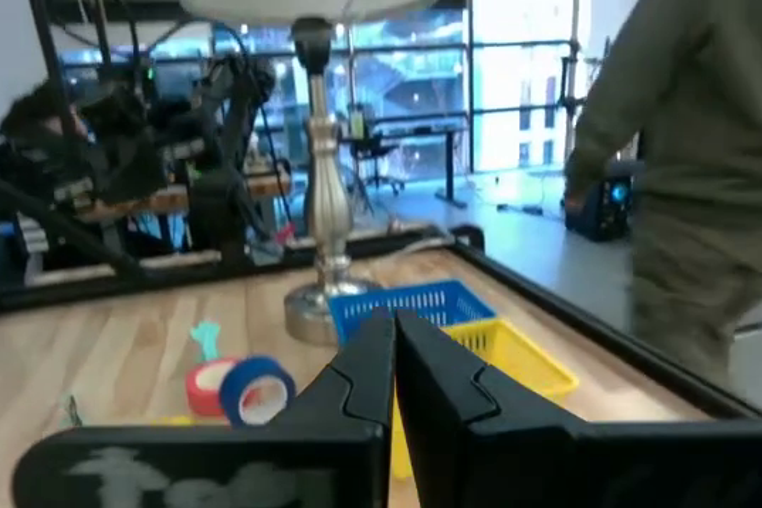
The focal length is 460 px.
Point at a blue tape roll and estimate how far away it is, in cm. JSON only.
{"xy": [257, 369], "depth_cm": 37.5}
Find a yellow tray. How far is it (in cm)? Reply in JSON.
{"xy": [491, 338], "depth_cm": 42.6}
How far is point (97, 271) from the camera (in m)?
0.77
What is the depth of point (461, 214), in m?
4.29
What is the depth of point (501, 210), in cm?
448.2
